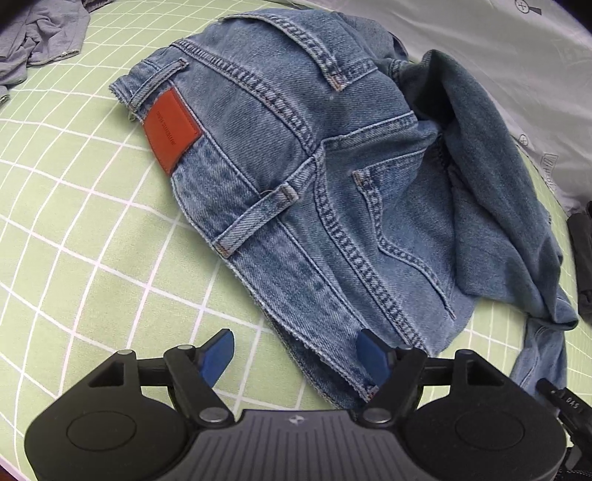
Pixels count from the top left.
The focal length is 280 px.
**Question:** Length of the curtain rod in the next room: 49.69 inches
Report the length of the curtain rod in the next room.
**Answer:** The curtain rod in the next room is 49.69 inches long.

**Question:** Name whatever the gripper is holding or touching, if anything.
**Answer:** The waistband of the jeans

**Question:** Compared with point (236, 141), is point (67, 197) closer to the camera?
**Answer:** No

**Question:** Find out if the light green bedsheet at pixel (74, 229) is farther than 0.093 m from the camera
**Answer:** Yes

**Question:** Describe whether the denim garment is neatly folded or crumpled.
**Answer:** Crumpled

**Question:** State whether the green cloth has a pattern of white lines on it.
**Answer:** Yes, it does

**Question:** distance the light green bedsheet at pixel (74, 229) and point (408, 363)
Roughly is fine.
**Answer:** Approx. 0.21 m

